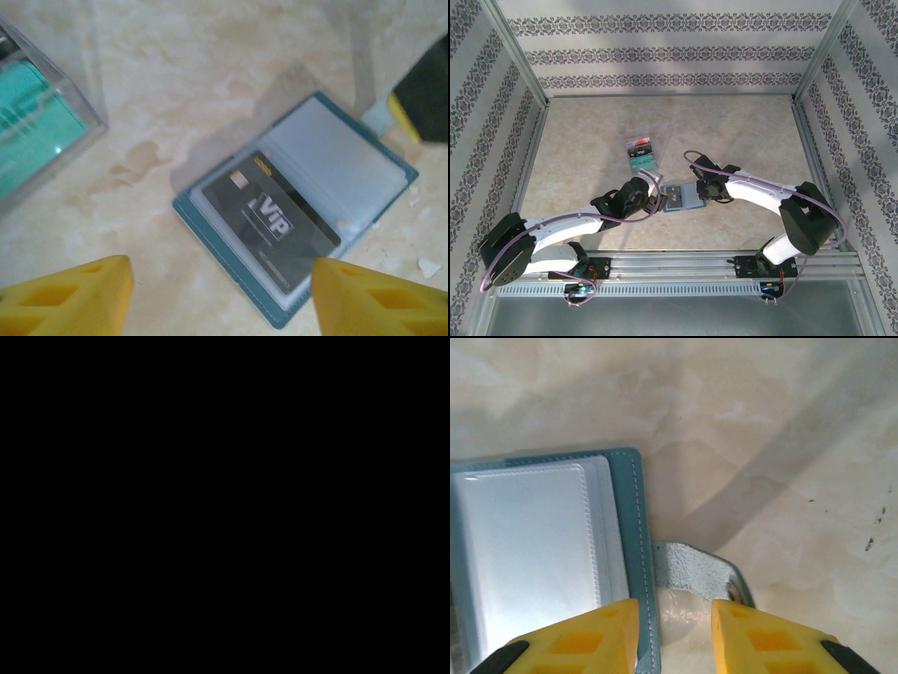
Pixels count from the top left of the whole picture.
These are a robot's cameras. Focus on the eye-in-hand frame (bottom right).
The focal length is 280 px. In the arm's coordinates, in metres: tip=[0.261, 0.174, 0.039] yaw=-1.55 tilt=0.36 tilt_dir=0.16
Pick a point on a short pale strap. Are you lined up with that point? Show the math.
Short pale strap: pixel (691, 579)
Going straight down, the gripper lands at: (678, 581)
Gap right in the picture ~ 0.006 m
Gap up in the picture ~ 0.001 m
Picture right, in the arm's axes = (cos(yaw), sin(yaw)) = (cos(-1.55), sin(-1.55)) = (0.021, -1.000)
Picture up, in the arm's axes = (-sin(yaw), cos(yaw)) = (1.000, 0.021)
Move = gap right * picture right + gap up * picture up = 0.006 * (0.021, -1.000) + 0.001 * (1.000, 0.021) = (0.001, -0.006) m
Goal = tip + move = (0.261, 0.174) + (0.001, -0.006) = (0.262, 0.168) m
Length of the move = sqrt(0.001**2 + (-0.006)**2) = 0.006 m
Lined up (within 0.02 m)? 0.006 < 0.02, so yes
